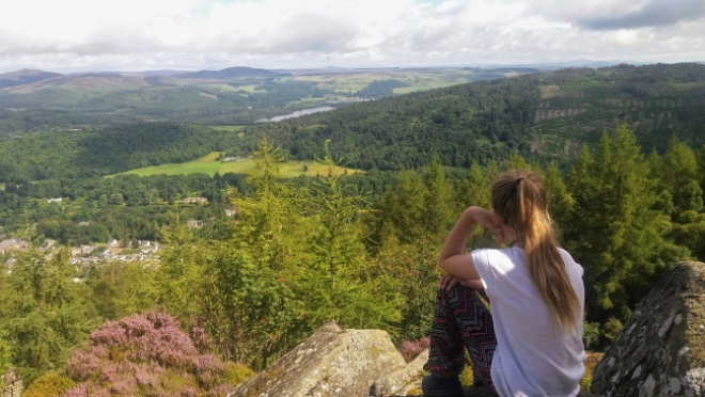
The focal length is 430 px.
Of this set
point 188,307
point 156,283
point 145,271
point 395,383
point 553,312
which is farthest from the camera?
point 145,271

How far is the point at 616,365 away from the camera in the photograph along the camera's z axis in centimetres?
459

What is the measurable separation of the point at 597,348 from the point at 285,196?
48.9 feet

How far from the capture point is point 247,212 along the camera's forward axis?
1366 centimetres

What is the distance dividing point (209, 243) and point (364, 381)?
1018 cm

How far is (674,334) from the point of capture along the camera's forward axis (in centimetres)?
395

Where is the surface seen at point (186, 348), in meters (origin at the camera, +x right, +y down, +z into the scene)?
(-2.68, 2.42, 6.98)

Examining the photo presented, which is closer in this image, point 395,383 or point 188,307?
point 395,383

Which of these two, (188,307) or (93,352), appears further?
(188,307)

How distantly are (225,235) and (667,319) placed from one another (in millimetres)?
14791

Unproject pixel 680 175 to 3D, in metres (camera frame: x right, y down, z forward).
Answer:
(21.33, -1.49, 28.09)

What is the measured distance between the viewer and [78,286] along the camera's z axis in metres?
26.9

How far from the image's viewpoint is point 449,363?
3834 millimetres

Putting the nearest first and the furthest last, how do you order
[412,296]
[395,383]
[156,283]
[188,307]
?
[395,383] → [188,307] → [412,296] → [156,283]

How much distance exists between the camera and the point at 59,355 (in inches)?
676

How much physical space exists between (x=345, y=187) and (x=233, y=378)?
6.42m

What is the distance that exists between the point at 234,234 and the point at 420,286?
6.28 meters

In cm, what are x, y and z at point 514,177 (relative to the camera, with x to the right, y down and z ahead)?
(112, -14, 299)

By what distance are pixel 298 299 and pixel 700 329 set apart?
22.8ft

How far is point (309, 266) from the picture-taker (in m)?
10.2

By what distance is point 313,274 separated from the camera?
9555 mm

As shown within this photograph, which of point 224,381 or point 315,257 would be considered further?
point 315,257

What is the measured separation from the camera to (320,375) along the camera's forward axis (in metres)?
5.35
